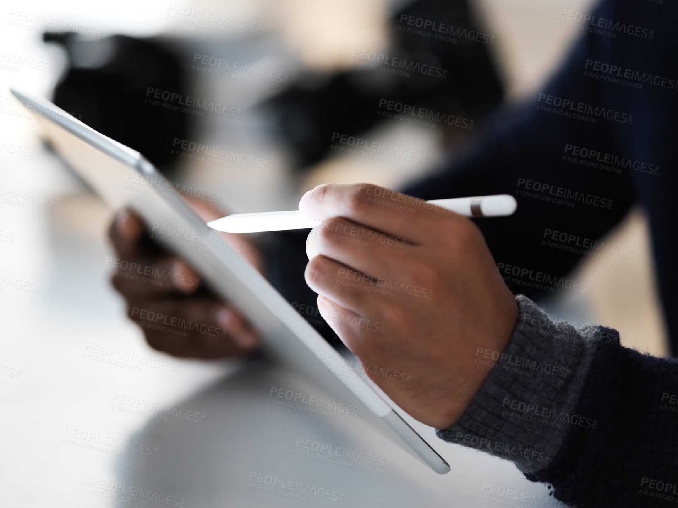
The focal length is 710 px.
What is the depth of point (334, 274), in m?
0.329
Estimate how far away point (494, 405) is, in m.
0.314
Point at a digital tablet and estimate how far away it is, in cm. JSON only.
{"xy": [211, 259], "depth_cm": 28.0}
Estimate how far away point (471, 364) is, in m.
0.317
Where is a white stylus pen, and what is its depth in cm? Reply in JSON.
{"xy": [299, 221], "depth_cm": 33.9}
